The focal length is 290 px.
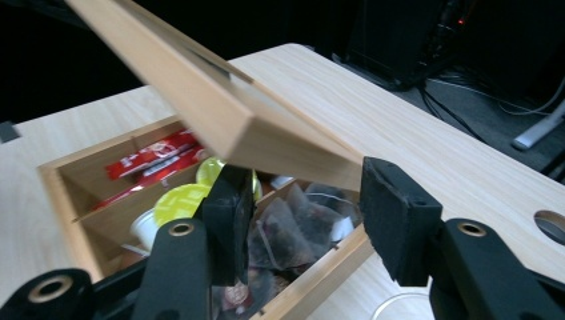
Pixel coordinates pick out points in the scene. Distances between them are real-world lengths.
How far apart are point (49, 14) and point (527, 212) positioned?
0.497m

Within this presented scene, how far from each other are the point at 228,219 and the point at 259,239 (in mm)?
153

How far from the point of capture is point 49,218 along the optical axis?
299mm

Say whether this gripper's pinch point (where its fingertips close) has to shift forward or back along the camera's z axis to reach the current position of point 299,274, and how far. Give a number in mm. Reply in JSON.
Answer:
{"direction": "forward", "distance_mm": 104}

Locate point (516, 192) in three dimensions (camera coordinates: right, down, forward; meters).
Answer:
(0.300, 0.042, 0.367)

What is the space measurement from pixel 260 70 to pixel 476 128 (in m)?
1.460

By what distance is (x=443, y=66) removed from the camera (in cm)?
182.8

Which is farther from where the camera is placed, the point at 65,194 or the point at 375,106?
the point at 375,106

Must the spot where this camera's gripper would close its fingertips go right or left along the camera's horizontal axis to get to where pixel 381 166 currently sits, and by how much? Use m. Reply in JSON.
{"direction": "right", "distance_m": 0.022}

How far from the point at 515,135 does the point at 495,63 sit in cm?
41.9

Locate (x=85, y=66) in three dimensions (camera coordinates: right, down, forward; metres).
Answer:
(-0.603, -0.288, 0.884)

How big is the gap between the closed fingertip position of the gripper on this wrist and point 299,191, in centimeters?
12.5

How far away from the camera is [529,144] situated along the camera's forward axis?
1423mm

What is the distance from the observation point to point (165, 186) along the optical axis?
0.252m

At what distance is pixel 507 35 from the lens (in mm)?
1506

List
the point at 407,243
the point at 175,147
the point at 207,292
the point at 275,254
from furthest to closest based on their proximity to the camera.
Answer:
the point at 175,147
the point at 275,254
the point at 407,243
the point at 207,292

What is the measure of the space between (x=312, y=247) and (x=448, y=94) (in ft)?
6.261

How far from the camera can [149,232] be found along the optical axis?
237mm

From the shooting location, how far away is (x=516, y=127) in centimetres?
157.2

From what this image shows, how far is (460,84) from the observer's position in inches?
73.36

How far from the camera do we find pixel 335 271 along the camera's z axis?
208 millimetres

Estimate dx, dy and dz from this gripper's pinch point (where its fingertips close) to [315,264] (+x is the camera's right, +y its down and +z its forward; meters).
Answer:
(0.014, 0.067, 0.090)

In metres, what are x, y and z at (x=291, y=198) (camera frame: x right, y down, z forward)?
(0.008, 0.032, 0.240)

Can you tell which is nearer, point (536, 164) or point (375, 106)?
point (375, 106)

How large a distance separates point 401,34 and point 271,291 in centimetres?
167.7

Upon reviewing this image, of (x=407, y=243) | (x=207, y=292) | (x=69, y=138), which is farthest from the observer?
(x=69, y=138)

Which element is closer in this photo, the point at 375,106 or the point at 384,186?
the point at 384,186
